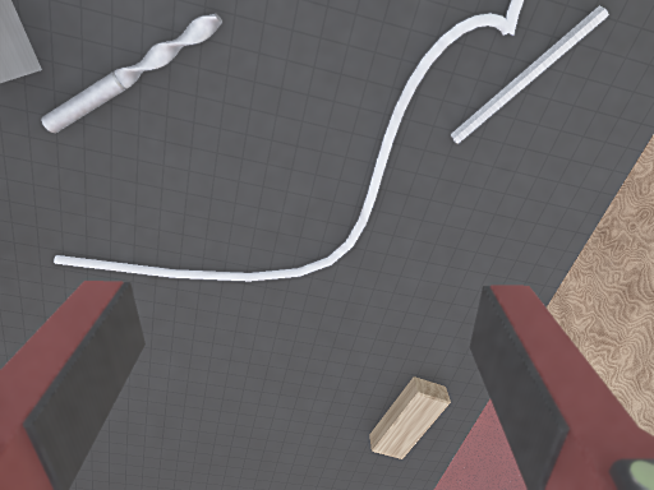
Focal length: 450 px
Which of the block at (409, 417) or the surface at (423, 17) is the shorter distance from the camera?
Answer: surface at (423, 17)
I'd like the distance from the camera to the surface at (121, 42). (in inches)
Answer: 7.1
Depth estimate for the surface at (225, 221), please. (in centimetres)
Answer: 22.4
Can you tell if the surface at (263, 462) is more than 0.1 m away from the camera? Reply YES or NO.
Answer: YES
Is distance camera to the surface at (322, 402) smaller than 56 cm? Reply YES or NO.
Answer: YES
